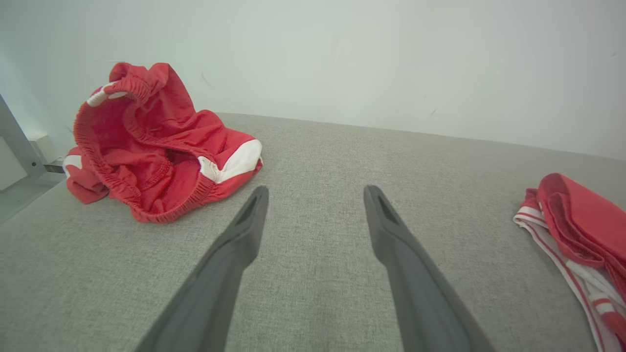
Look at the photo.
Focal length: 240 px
Point (79,165) and point (178,213): which of them is farther from the lens?
Options: point (178,213) | point (79,165)
Answer: point (79,165)
Estimate the camera's range to point (527,76).
Options: 353 millimeters | 816 millimeters | 537 millimeters
Answer: 537 millimeters
Work out how far point (527,76) is from point (345,308).
Options: 1499 millimeters | 699 millimeters
Answer: 699 millimeters
Find the distance between point (79,165) and point (179,66).
Options: 213 millimeters | 49 millimeters | 441 millimeters | 103 millimeters
Answer: 441 millimeters
How much distance separates the camera from point (179,66)?
Options: 1872 millimeters | 1043 millimeters | 582 millimeters
Answer: 582 millimeters
Is point (398,32) more remote from the camera than point (345,308)?
Options: Yes | No
Answer: Yes
